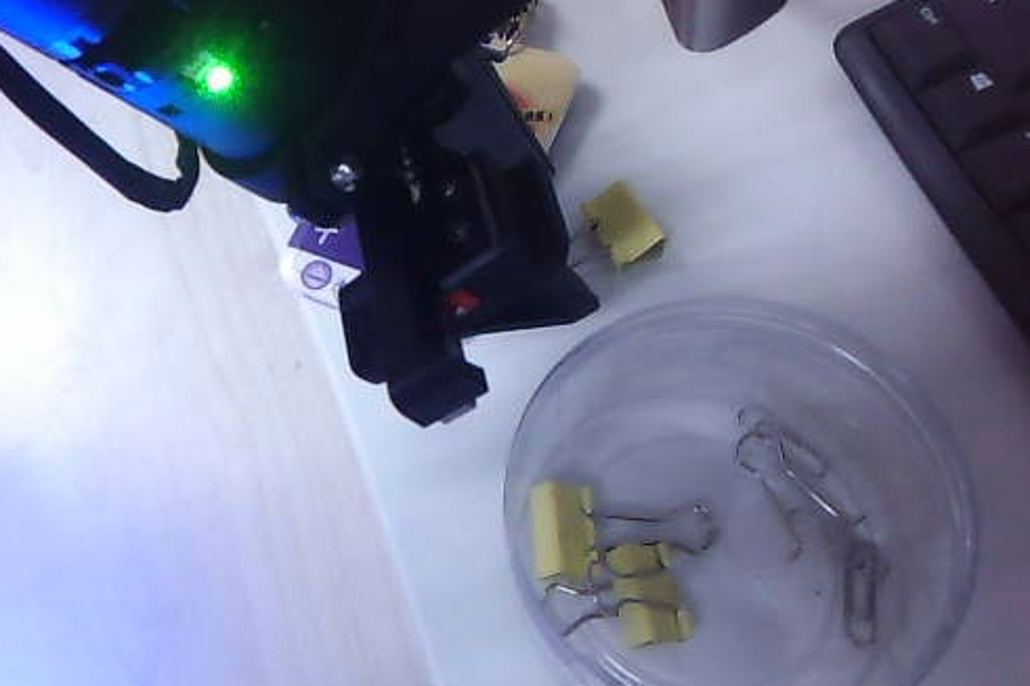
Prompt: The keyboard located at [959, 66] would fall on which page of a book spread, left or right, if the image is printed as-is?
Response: right

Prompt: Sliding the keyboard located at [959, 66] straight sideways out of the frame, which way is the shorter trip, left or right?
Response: right

